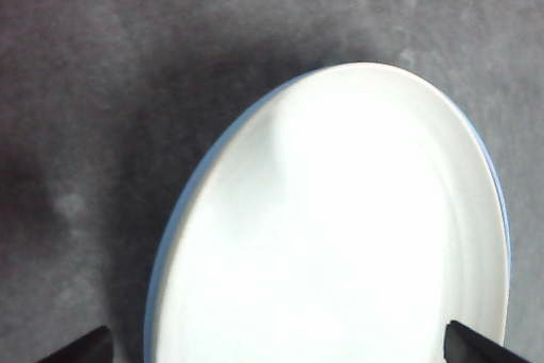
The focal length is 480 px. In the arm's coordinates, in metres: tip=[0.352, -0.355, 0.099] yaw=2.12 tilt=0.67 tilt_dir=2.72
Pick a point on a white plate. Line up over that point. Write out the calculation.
White plate: at (337, 228)
Spot straight below the gripper: (188, 303)
Error right in the picture ~ 0.071 m
Error up in the picture ~ 0.026 m
Picture right, in the arm's axes = (cos(yaw), sin(yaw)) = (cos(2.12), sin(2.12)) = (-0.522, 0.853)
Picture up, in the arm's axes = (-sin(yaw), cos(yaw)) = (-0.853, -0.522)
Move = error right * picture right + error up * picture up = 0.071 * (-0.522, 0.853) + 0.026 * (-0.853, -0.522) = (-0.059, 0.047) m
Target = tip + move = (0.352, -0.355) + (-0.059, 0.047) = (0.293, -0.308) m
Length of the move = sqrt((-0.059)**2 + 0.047**2) = 0.075 m
Already lined up (within 0.02 m)? 0.075 >= 0.02, so no
